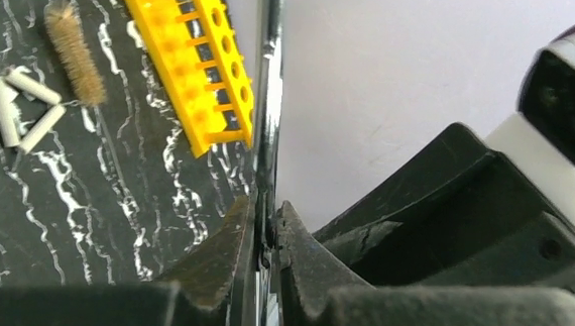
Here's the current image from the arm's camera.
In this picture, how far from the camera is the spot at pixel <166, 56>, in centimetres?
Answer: 51.0 centimetres from the camera.
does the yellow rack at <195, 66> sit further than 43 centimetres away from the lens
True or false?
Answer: true
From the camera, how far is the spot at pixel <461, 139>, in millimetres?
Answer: Around 195 millimetres.
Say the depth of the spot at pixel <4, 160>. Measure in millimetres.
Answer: Depth: 333 millimetres.
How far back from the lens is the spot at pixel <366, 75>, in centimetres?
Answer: The camera is 69.5 centimetres from the spot at pixel <366, 75>.
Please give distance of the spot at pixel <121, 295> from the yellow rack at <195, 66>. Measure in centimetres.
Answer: Around 55.3 centimetres.
